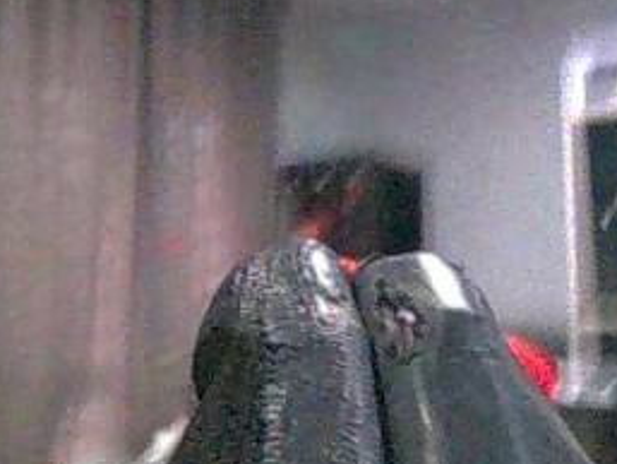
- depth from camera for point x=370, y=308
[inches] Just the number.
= 3.2
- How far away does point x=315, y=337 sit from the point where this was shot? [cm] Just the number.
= 7.3
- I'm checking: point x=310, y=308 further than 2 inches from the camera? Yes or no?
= yes
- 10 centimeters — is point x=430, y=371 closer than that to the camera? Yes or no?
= yes
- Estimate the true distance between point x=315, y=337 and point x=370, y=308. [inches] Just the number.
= 0.4
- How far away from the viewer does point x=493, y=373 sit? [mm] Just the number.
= 74
